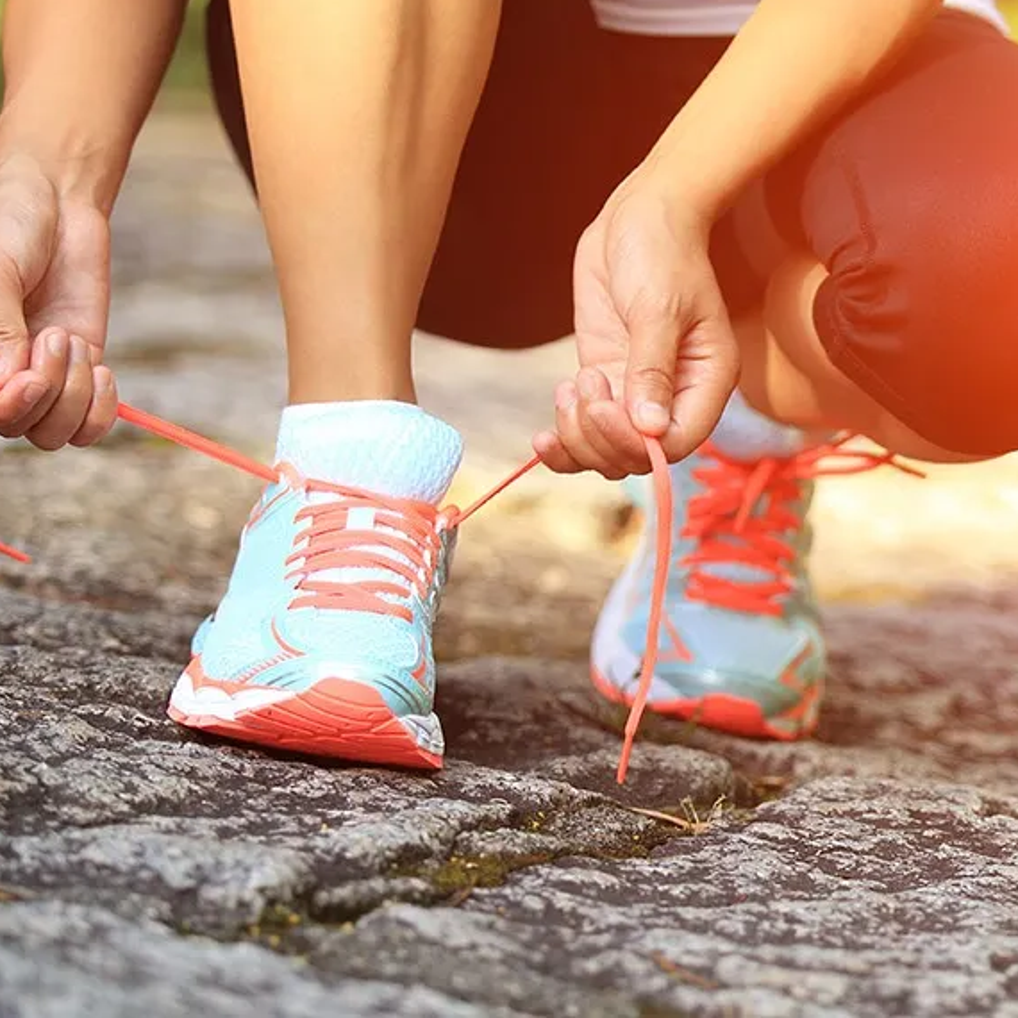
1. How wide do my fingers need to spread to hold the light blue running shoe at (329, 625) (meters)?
0.09 m
